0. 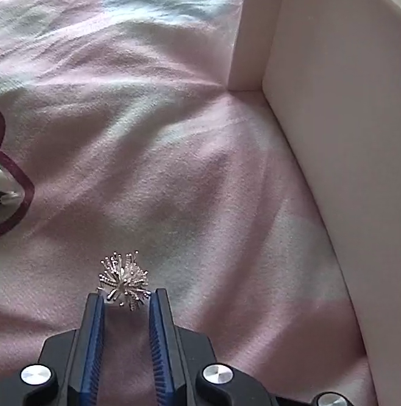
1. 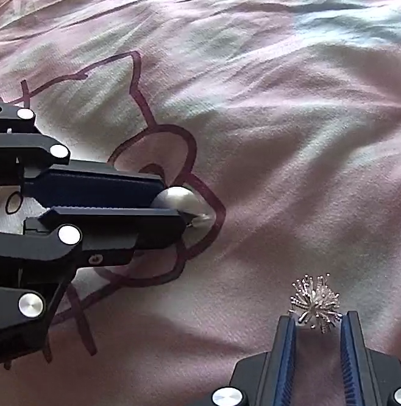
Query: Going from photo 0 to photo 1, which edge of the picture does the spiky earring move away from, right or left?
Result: left
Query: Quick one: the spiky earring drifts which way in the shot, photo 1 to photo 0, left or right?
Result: left
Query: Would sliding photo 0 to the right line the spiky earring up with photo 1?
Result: yes
